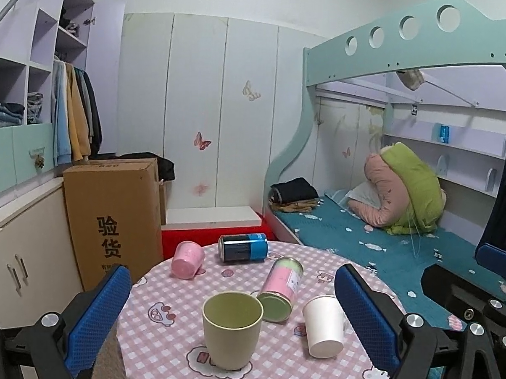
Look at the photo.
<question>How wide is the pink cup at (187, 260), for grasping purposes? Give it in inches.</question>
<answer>2.6 inches</answer>
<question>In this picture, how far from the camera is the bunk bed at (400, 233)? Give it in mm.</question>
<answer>1405 millimetres</answer>
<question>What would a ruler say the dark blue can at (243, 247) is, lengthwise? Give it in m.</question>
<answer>0.118 metres</answer>
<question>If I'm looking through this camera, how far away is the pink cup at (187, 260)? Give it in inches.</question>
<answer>20.7 inches</answer>
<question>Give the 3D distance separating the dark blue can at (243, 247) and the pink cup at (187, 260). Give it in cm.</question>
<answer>13.8 centimetres</answer>
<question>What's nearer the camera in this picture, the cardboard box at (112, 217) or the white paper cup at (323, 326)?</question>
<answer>the white paper cup</answer>
